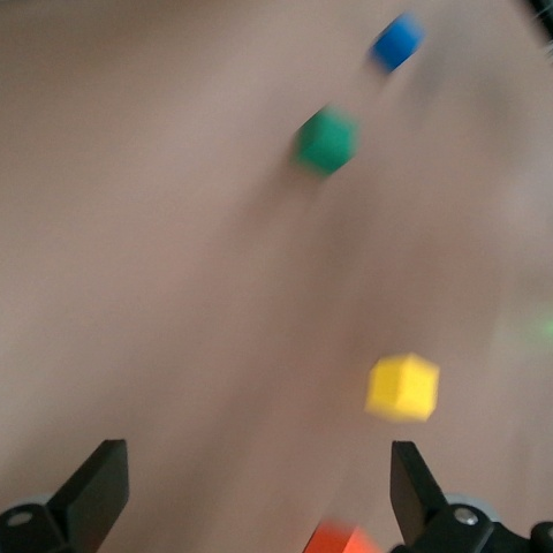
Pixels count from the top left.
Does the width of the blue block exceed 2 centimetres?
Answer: yes
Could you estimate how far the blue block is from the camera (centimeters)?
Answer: roughly 66.8 centimetres
